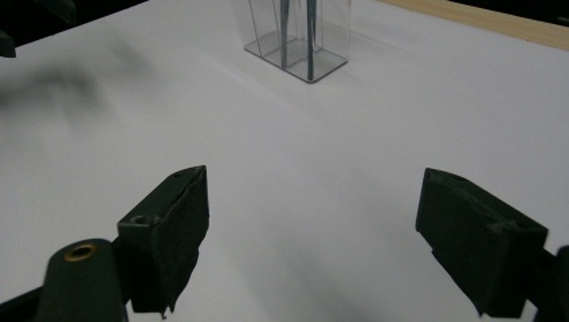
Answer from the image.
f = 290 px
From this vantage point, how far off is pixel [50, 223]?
0.227m

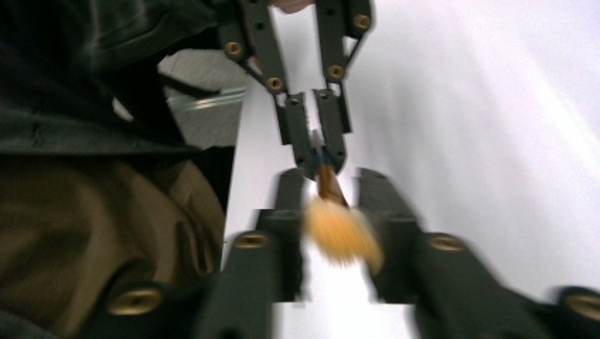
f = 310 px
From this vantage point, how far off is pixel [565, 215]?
0.191m

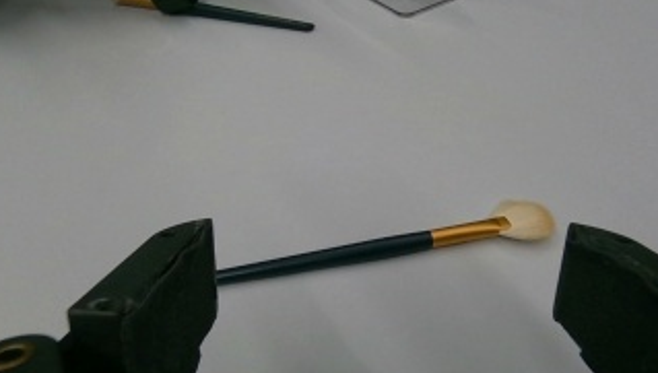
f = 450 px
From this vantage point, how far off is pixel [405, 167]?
0.218m

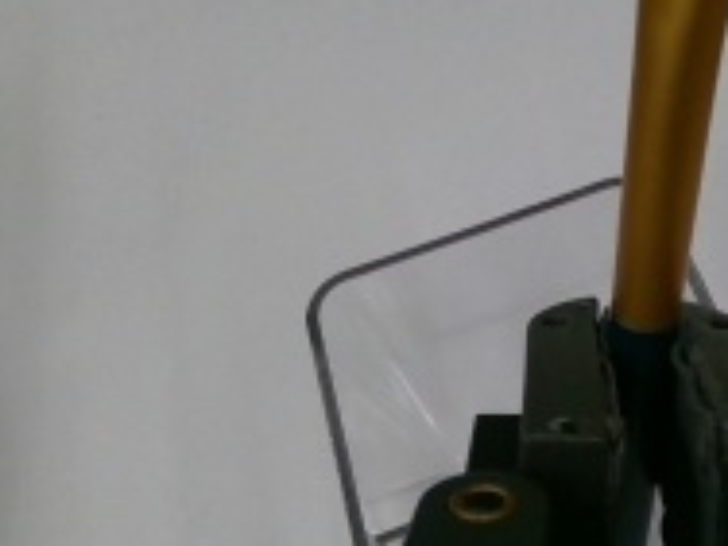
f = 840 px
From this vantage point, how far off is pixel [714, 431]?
0.071m

